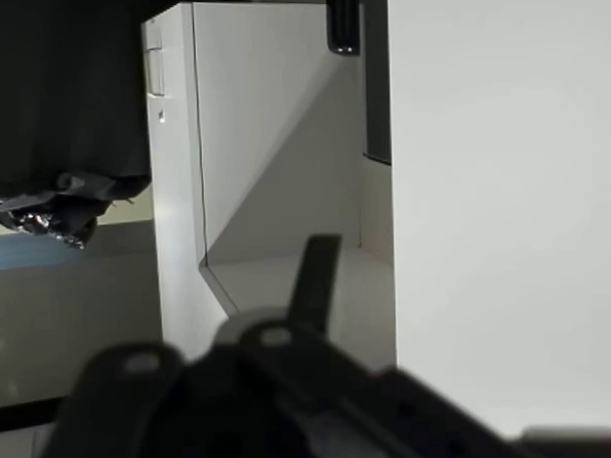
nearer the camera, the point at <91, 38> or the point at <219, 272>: The point at <219, 272>.
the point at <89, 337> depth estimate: 302 centimetres.
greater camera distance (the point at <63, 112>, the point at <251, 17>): The point at <63, 112>.
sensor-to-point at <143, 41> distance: 204 centimetres.
